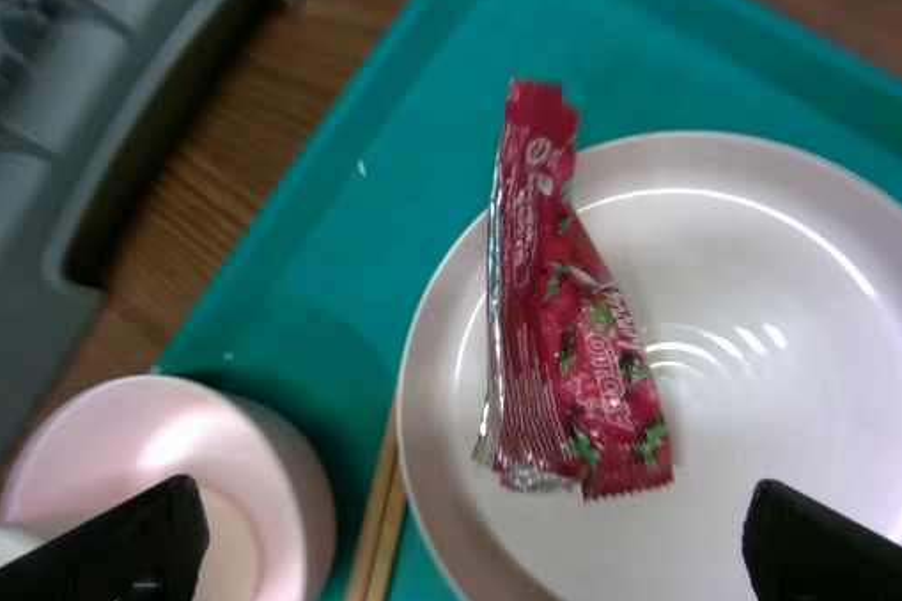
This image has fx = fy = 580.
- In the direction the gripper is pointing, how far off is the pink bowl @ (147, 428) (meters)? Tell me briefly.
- Close to 0.110 m.
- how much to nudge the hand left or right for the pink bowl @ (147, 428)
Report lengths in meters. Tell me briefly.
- Around 0.128 m to the left.
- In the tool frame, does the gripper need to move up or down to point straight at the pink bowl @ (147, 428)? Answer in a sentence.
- It's down.
